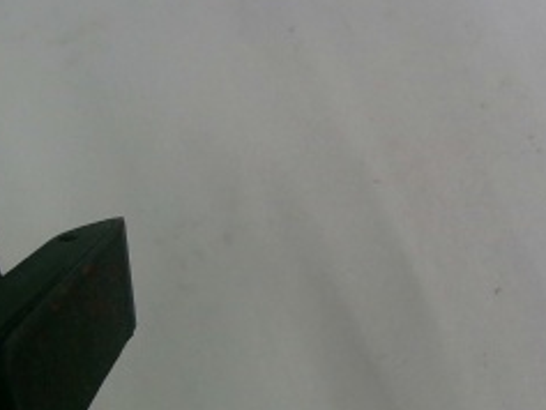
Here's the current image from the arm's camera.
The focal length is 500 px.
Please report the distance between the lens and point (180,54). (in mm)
194 millimetres
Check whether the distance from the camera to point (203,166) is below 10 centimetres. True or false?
false
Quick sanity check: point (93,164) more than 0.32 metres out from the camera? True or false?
false
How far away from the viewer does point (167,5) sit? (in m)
0.196 metres
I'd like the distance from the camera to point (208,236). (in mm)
188 millimetres
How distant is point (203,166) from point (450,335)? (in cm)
11.0 centimetres
